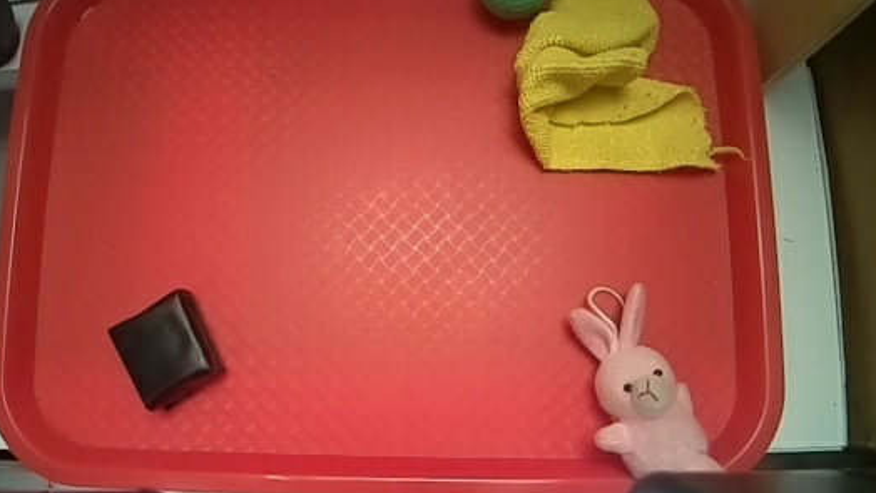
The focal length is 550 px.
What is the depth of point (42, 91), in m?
0.31
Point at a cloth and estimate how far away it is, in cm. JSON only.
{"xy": [602, 79], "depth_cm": 27.8}
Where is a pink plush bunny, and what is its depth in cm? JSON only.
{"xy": [644, 390], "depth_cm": 26.7}
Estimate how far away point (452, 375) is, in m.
0.29
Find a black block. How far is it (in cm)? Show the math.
Pixel: (162, 348)
Opposite edges: (147, 308), (190, 393)
Size in pixels = √((190 - 147)² + (393 - 308)²) = 95 px
True size ≈ 4.9 cm
Depth = focal length × true size / size in pixels = 550 × 4.9 / 95 = 28.4 cm
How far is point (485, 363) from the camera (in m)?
0.29
